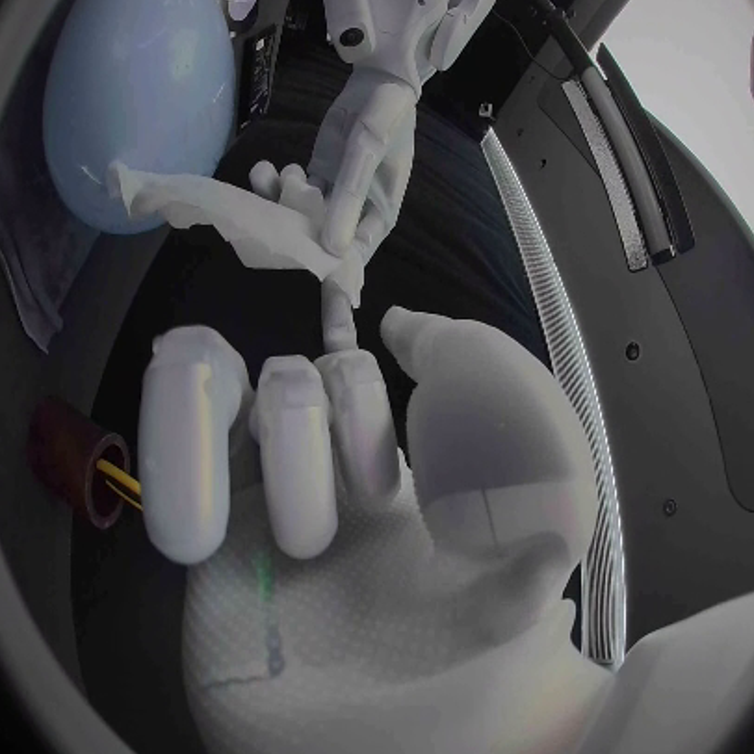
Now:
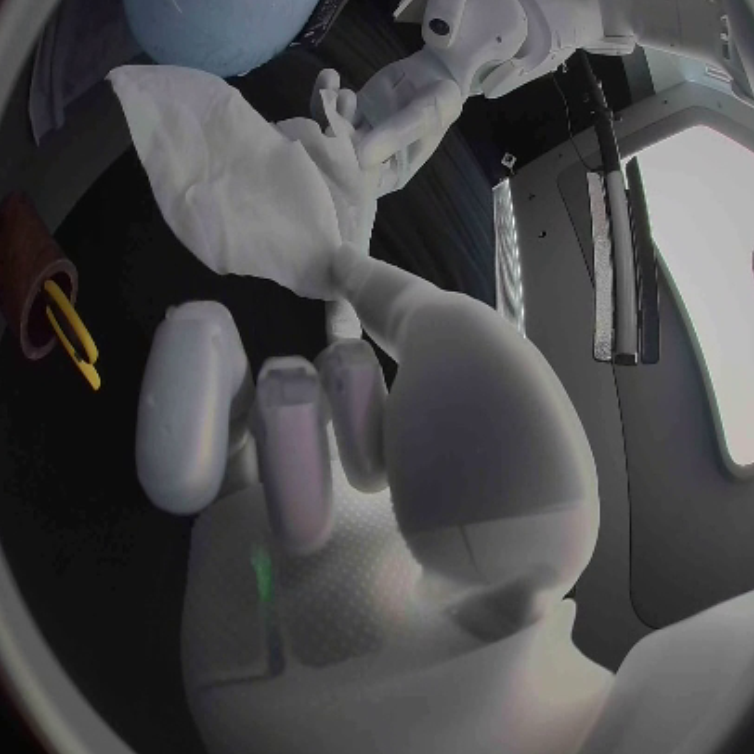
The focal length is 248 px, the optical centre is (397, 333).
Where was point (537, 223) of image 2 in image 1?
[534, 155]
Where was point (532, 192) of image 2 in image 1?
[519, 127]
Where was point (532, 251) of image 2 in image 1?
[537, 185]
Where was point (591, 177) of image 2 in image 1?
[567, 86]
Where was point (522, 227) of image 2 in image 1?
[521, 166]
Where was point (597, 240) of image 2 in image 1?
[594, 148]
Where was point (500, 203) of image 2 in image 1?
[492, 154]
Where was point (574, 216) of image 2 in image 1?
[566, 130]
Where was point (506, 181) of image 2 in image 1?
[490, 130]
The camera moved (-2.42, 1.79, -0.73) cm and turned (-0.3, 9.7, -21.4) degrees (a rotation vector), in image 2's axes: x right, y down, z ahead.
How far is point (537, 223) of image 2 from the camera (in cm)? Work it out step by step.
Same point in image 1: (534, 155)
Lens distortion: too large to triangulate
Estimated depth ~ 198.3 cm
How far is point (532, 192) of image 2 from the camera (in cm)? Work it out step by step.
Same point in image 1: (519, 127)
Lens distortion: too large to triangulate
Estimated depth ~ 217.2 cm
